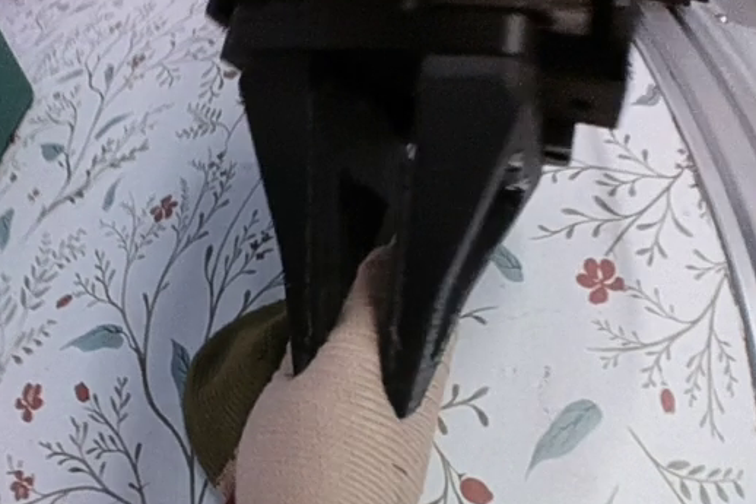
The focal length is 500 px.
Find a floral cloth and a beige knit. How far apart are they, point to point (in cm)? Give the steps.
Floral cloth: pixel (597, 493), depth ≈ 12.5 cm
Beige knit: pixel (330, 471), depth ≈ 9.4 cm
Offset in the image plane ≈ 8.3 cm
Depth offset = 12.5 - 9.4 = 3.1 cm
Distance = sqrt(offset in the image plane^2 + depth offset^2) = sqrt(8.3^2 + 3.1^2) = 8.9 cm
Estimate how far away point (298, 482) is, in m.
0.092
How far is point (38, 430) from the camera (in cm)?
17.2
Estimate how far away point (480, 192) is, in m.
0.085
